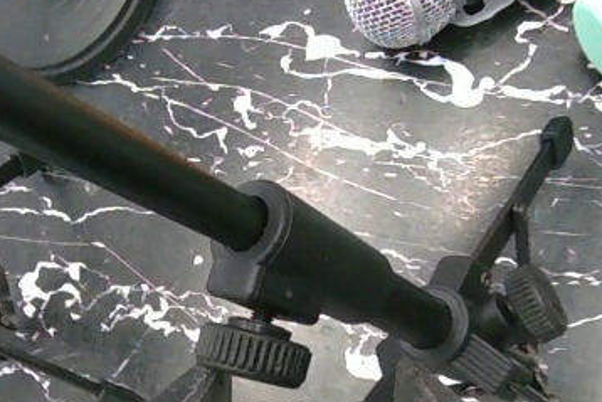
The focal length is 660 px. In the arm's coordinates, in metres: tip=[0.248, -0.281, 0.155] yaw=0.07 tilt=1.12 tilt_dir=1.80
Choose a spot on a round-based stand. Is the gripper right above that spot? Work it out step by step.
Round-based stand: at (61, 27)
Spot straight below the gripper: (312, 373)
Offset right in the picture ≈ -0.190 m
Offset up in the picture ≈ 0.209 m
Picture right, in the arm's axes = (cos(yaw), sin(yaw)) = (cos(0.07), sin(0.07)) = (0.998, 0.070)
Picture up, in the arm's axes = (-sin(yaw), cos(yaw)) = (-0.070, 0.998)
Move = offset right × picture right + offset up × picture up = -0.190 × (0.998, 0.070) + 0.209 × (-0.070, 0.998) = (-0.204, 0.195) m
Target = tip + move = (0.248, -0.281) + (-0.204, 0.195) = (0.044, -0.086) m
Length of the move = √((-0.204)² + 0.195²) = 0.282 m
Lined up (within 0.02 m)? 0.282 ≥ 0.02, so no
